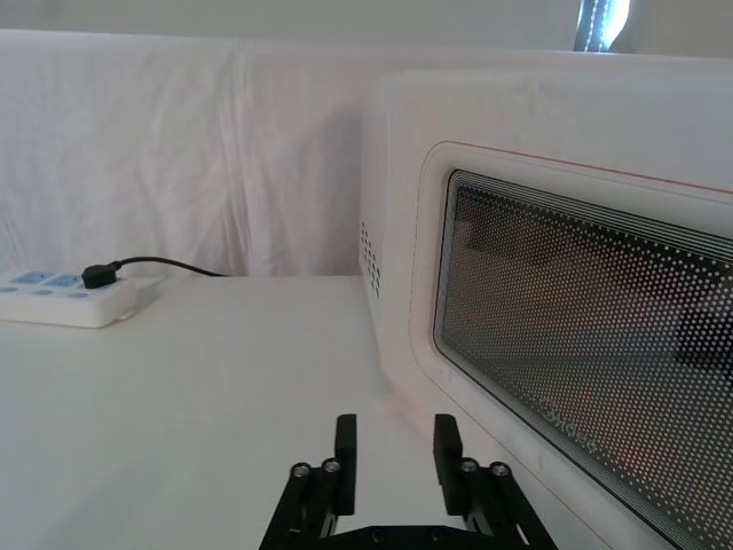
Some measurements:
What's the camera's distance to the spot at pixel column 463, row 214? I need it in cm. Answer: Approximately 27.7 cm.
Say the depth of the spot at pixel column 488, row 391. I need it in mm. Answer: Approximately 282 mm.
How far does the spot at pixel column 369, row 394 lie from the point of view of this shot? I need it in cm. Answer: Approximately 38.8 cm.
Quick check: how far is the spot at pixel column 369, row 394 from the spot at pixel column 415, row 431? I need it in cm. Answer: Approximately 5.8 cm.
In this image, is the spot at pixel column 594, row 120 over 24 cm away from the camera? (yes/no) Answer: No.
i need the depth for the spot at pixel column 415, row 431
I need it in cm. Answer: Approximately 34.5 cm.
